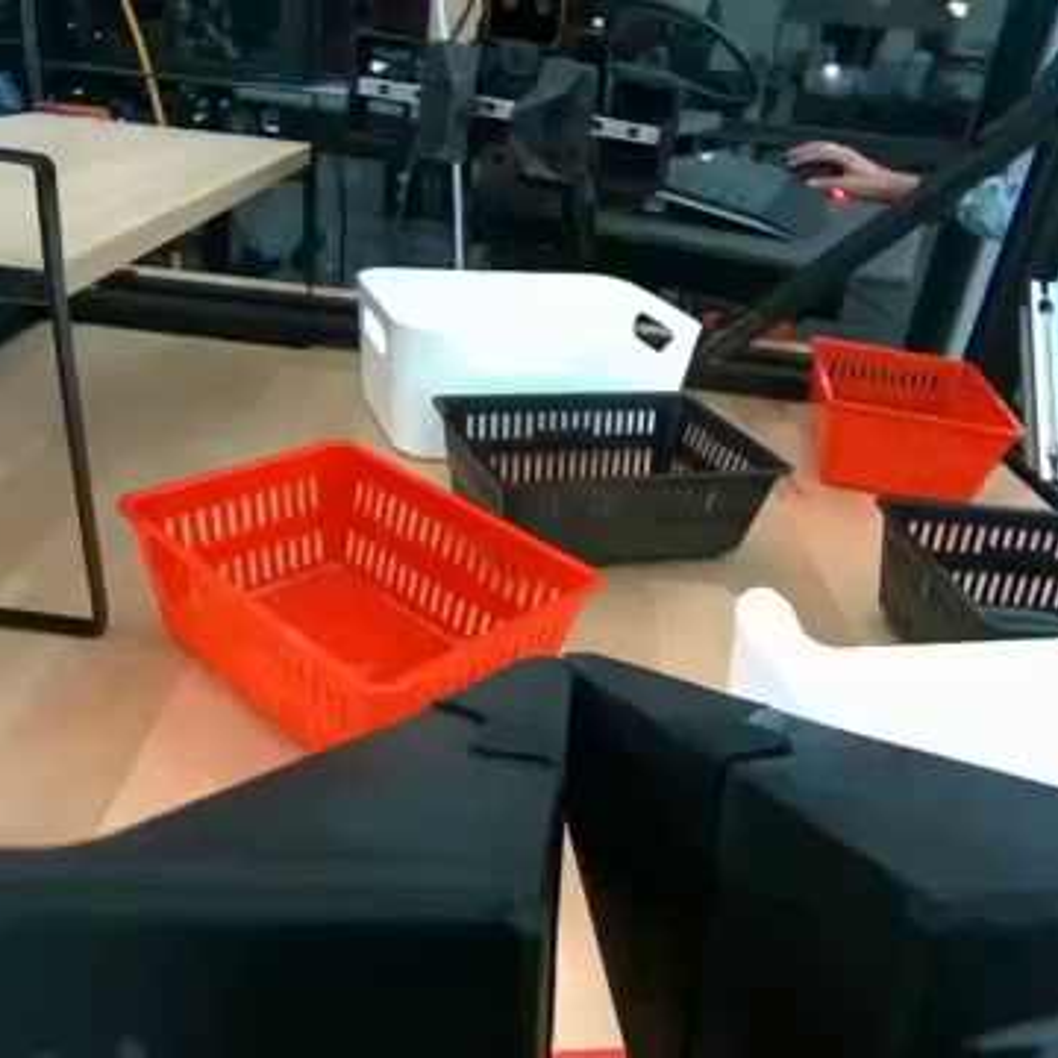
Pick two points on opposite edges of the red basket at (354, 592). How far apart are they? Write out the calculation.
True size ≈ 13.4 cm
Edge pixels: (181, 639), (494, 518)
Size in pixels = sqrt((494 - 181)^2 + (639 - 518)^2) = 336 px
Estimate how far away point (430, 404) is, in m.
0.57
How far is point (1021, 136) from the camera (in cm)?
67.2
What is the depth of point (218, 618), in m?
0.35
